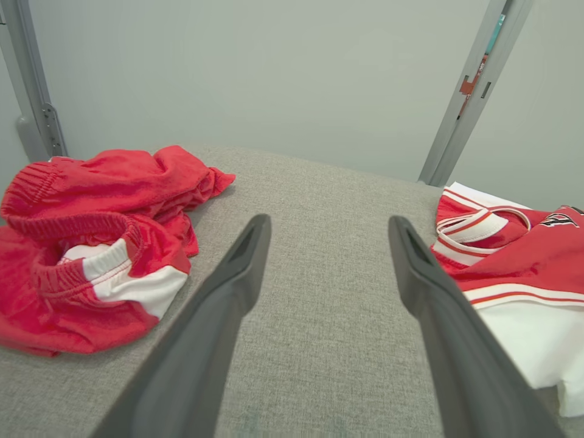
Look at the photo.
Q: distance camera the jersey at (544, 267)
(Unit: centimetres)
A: Looks like 25.3 centimeters.
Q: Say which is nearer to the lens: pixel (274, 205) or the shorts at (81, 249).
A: That would be the shorts at (81, 249).
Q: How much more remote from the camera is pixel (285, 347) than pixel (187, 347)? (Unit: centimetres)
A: Pixel (285, 347) is 13.0 centimeters farther back.
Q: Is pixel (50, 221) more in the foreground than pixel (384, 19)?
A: yes
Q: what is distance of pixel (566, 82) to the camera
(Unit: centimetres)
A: Its depth is about 54.8 centimeters.
